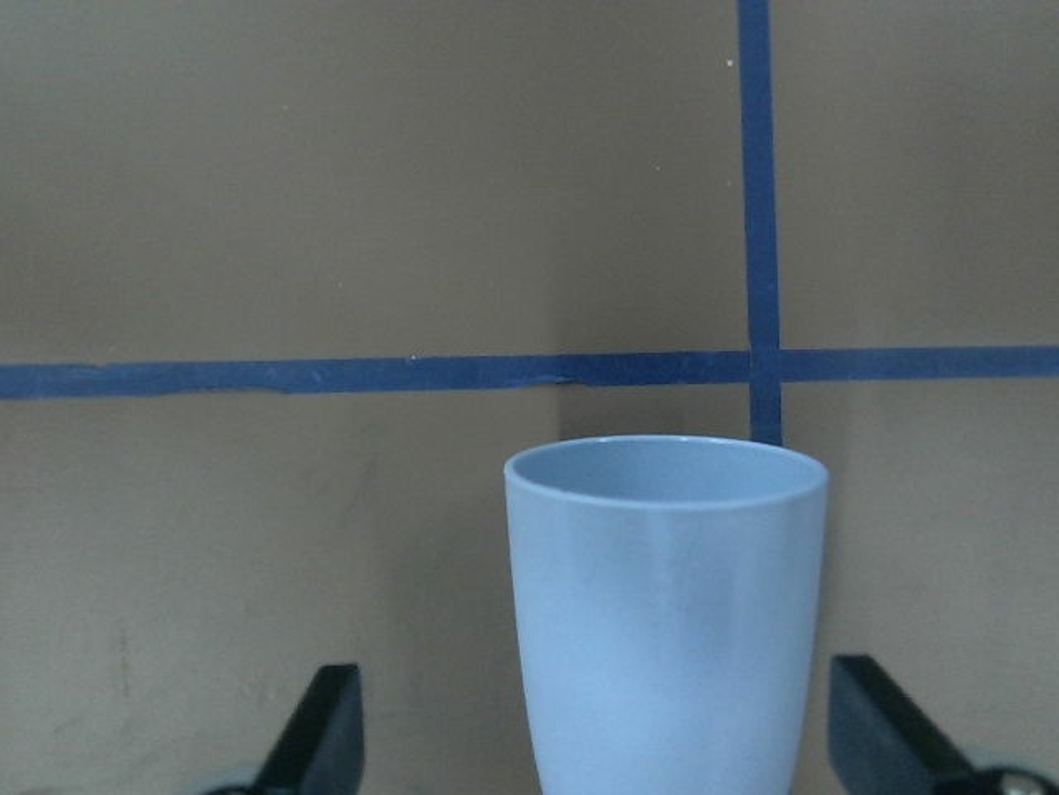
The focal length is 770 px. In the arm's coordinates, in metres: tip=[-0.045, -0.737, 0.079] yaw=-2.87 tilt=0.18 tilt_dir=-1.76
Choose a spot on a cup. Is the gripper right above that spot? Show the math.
Cup: pixel (667, 554)
Going straight down, the gripper lands at: (584, 664)
Gap right in the picture ≈ 0.016 m
Gap up in the picture ≈ 0.026 m
Picture right, in the arm's axes = (cos(yaw), sin(yaw)) = (cos(-2.87), sin(-2.87)) = (-0.963, -0.268)
Picture up, in the arm's axes = (-sin(yaw), cos(yaw)) = (0.268, -0.963)
Move = gap right × picture right + gap up × picture up = 0.016 × (-0.963, -0.268) + 0.026 × (0.268, -0.963) = (-0.008, -0.029) m
New position = tip + move = (-0.045, -0.737) + (-0.008, -0.029) = (-0.053, -0.766) m
Distance to move = √((-0.008)² + (-0.029)²) = 0.030 m
Lined up (within 0.02 m)? 0.030 ≥ 0.02, so no
